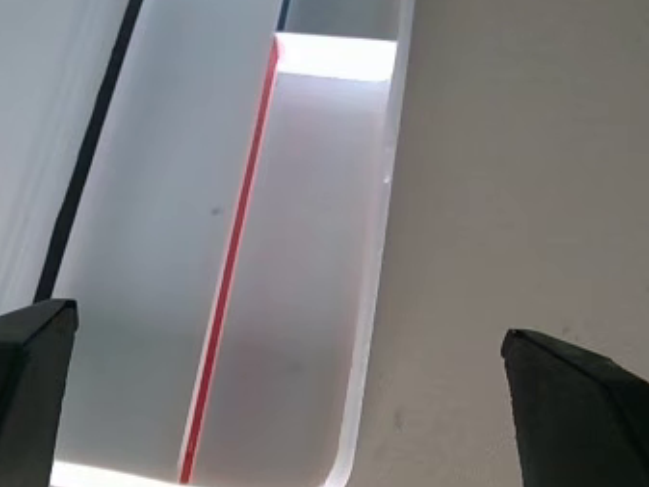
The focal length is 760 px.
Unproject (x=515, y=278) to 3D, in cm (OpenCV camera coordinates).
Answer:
(5.0, 0.9, 20.8)

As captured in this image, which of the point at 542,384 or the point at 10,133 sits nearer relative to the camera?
the point at 542,384

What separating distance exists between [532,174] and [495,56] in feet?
0.14

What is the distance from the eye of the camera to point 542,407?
0.355 feet

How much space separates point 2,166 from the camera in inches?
7.57

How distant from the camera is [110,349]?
7.63 inches

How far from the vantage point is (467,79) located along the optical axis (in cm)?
24.2

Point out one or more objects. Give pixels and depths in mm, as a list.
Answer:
- tray [203, 289]: 204 mm

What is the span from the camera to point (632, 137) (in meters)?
0.23

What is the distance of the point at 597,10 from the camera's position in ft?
0.83

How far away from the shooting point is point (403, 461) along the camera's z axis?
0.602ft

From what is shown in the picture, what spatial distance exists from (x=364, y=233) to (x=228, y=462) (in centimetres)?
7.3

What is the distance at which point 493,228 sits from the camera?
0.22 metres

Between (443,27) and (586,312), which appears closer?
(586,312)

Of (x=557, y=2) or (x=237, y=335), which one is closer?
(x=237, y=335)

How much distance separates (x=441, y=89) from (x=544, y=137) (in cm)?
3.3

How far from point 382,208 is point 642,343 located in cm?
7.4

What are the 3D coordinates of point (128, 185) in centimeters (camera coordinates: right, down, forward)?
(-5.7, -1.7, 22.0)
